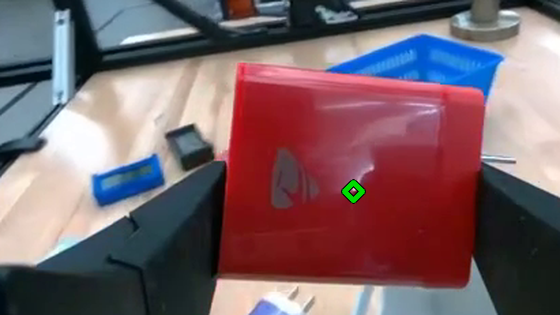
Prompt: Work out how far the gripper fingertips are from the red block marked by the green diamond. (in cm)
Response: 2.2 cm

